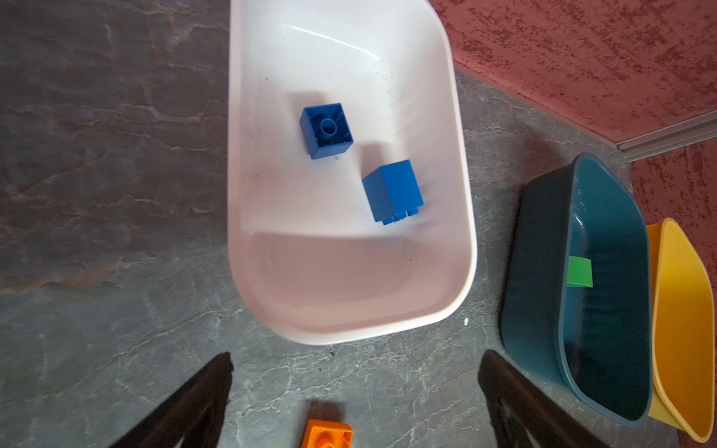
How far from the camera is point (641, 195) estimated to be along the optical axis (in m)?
0.52

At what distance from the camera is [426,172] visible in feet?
0.73

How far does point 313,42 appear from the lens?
22.4 cm

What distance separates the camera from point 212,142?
0.18 meters

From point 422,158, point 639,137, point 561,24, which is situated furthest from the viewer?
point 639,137

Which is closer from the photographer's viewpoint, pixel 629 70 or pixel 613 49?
pixel 613 49

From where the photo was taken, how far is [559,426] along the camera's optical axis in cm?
6.1

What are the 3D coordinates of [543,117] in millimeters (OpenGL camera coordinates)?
(286, 149, -384)

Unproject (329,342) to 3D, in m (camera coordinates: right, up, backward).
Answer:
(-0.013, -0.058, -0.129)

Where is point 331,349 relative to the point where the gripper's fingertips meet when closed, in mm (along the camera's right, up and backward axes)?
(-18, -41, -101)

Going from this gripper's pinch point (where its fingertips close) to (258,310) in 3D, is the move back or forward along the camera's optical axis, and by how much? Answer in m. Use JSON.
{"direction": "forward", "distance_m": 0.023}

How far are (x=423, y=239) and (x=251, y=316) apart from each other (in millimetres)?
148

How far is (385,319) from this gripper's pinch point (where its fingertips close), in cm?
6.1

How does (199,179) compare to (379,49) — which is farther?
(379,49)

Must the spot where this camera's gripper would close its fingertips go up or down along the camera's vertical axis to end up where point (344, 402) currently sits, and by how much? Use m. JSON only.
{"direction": "down", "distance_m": 0.077}

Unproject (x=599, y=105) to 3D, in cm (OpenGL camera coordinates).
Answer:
(40.4, 18.2, -41.8)

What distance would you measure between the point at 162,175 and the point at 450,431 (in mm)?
302

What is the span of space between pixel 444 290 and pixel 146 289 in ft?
0.63

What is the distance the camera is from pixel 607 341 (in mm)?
299

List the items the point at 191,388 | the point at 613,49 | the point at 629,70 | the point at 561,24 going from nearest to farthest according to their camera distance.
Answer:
1. the point at 191,388
2. the point at 561,24
3. the point at 613,49
4. the point at 629,70

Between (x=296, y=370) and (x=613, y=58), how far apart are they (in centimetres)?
50.5

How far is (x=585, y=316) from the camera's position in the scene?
0.33 m

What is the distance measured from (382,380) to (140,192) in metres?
0.22

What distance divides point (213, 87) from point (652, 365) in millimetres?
489

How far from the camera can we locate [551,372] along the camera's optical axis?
0.725 ft

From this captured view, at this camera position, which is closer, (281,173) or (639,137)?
(281,173)

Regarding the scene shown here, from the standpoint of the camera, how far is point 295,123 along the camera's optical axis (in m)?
0.21
